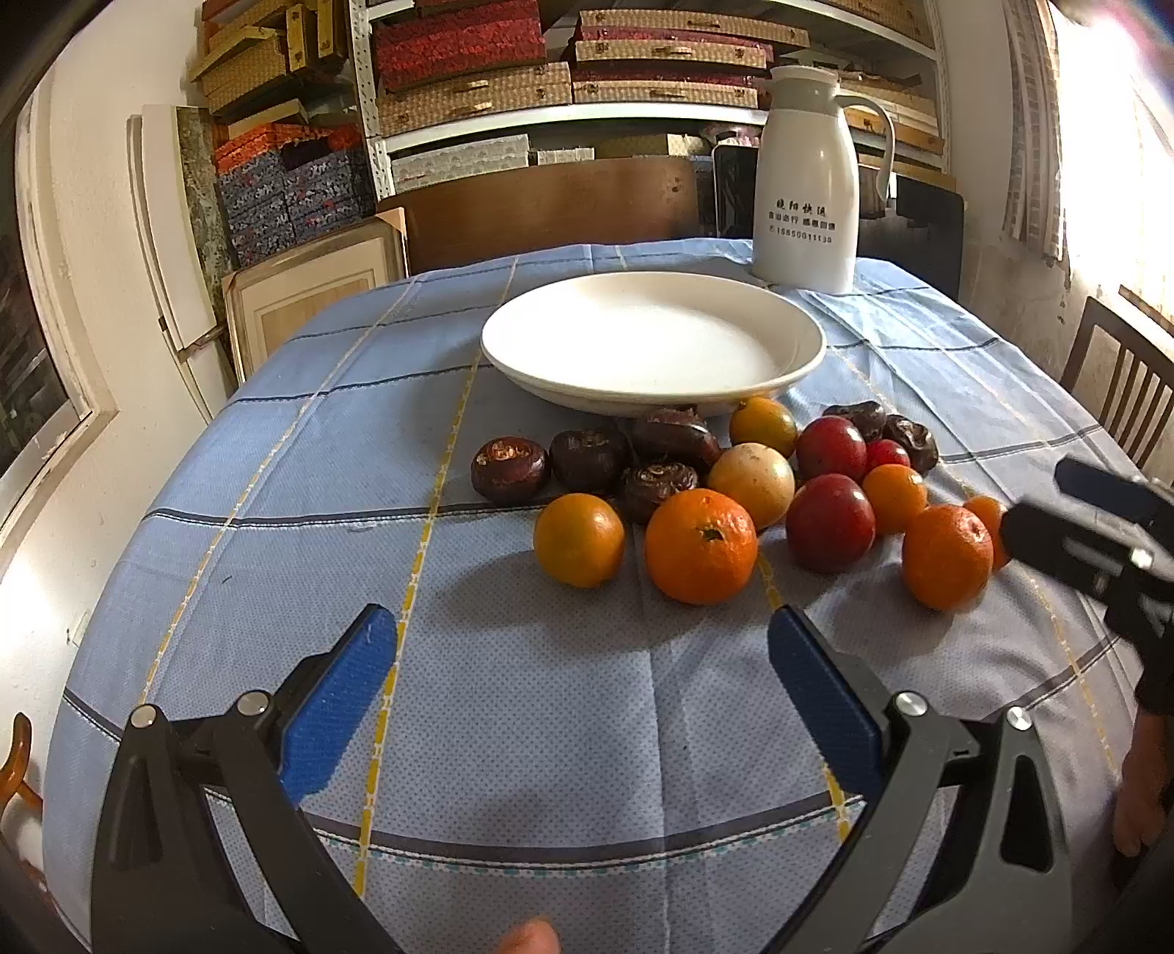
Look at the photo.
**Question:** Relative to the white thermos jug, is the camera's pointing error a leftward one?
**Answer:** yes

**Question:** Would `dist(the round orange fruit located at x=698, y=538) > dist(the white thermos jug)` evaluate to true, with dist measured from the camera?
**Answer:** no

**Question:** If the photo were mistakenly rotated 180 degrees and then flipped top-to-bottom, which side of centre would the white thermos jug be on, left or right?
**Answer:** left

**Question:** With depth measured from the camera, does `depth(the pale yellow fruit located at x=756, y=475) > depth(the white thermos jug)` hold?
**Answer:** no

